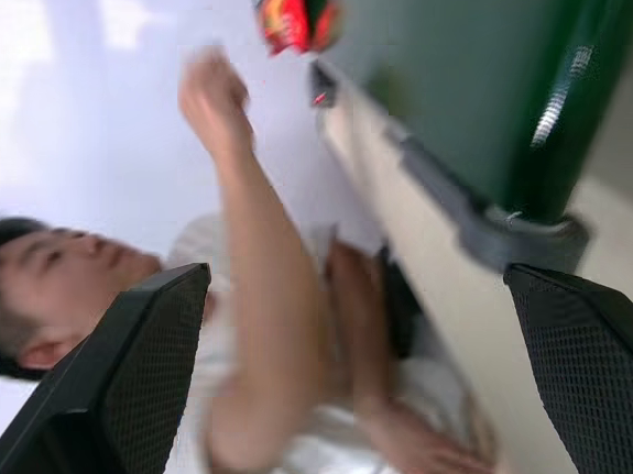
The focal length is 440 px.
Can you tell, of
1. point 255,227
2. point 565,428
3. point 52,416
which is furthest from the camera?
point 255,227

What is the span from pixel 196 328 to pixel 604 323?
0.080 metres

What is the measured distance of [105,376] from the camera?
0.061 m

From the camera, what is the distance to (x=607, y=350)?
0.068 metres

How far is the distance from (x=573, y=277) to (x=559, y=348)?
1.5 cm

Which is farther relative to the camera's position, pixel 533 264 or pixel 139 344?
pixel 533 264

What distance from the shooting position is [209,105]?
41.8cm

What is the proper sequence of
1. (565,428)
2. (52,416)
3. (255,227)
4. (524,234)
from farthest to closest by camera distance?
(255,227)
(524,234)
(565,428)
(52,416)

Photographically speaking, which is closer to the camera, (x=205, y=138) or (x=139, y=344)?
(x=139, y=344)

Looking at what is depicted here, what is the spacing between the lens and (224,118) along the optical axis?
0.416 m

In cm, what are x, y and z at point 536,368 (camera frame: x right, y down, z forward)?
(4.7, 2.8, 9.1)

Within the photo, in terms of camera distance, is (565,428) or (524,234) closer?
(565,428)

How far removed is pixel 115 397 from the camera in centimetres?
6.1

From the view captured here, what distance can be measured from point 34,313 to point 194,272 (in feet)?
1.458

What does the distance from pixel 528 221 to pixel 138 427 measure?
3.82 inches

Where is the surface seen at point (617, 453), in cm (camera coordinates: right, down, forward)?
(4.7, 3.4, 6.6)

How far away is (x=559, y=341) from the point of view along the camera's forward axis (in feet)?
0.269

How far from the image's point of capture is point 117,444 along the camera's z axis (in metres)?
0.061

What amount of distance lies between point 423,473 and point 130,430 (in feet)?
1.546

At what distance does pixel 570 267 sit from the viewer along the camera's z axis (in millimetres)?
108

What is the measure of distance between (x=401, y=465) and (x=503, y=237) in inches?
17.37

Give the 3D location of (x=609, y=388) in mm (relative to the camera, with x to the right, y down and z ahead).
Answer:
(46, 24, 67)

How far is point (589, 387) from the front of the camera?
0.073 metres
